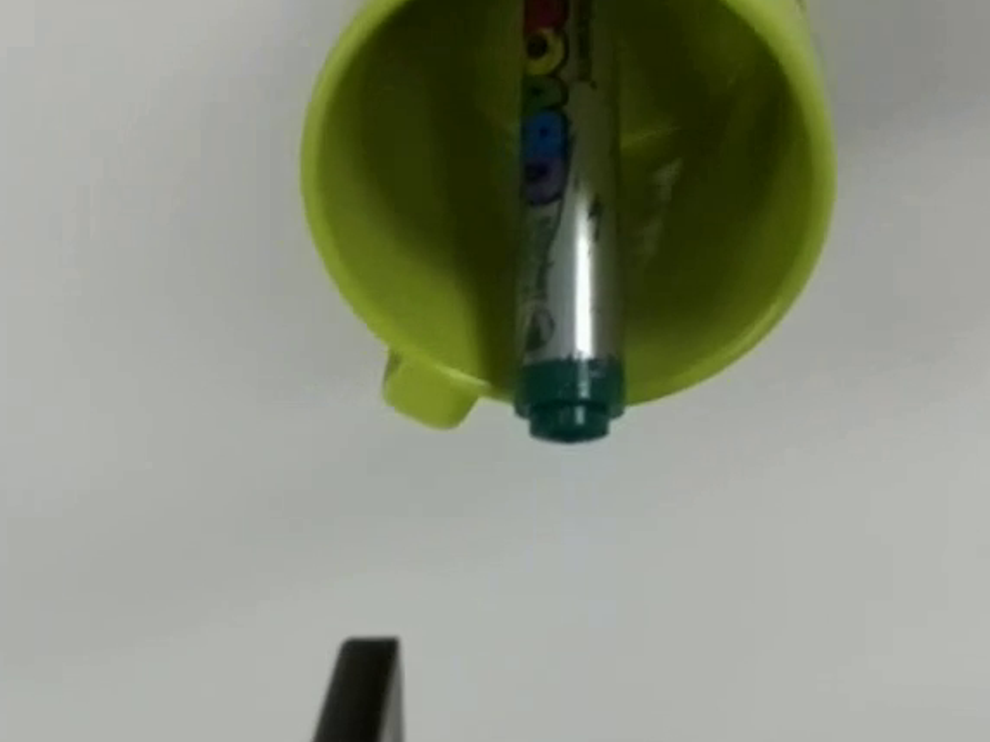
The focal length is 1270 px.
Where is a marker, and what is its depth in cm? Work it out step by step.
Pixel: (570, 395)
Edges: (520, 198), (617, 198)
Span in the image = 617 - 520 = 97 px
Actual span ≈ 1.7 cm
Distance from the camera = focal length × actual span / span in the image = 1270 × 1.7 / 97 = 22.3 cm
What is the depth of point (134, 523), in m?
0.412
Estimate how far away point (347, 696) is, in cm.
14.0
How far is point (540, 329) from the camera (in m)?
0.220
